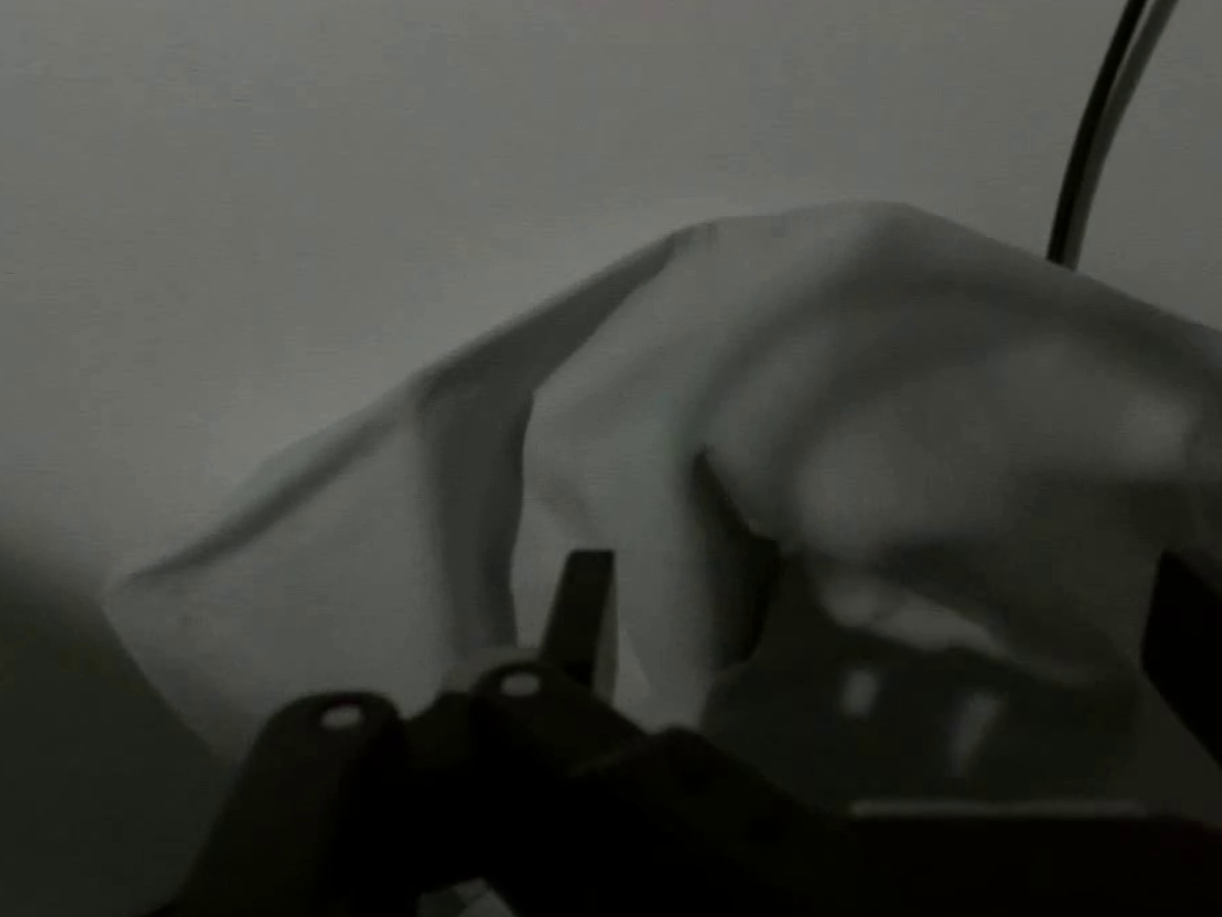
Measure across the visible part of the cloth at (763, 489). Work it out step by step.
Real span ≈ 21.1 cm
Opposite edges: (266, 468), (1195, 509)
Apparent span = √((1195 - 266)² + (509 - 468)²) = 930 px
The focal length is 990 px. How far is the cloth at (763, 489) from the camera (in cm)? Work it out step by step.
Depth = focal length × real span / apparent span = 990 × 21.1 / 930 = 22.5 cm
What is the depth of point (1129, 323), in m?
0.227
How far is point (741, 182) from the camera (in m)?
0.220
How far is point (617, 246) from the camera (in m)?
0.224
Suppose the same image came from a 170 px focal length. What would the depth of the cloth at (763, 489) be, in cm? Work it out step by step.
Depth = focal length × real span / apparent span = 170 × 21.1 / 930 = 3.9 cm
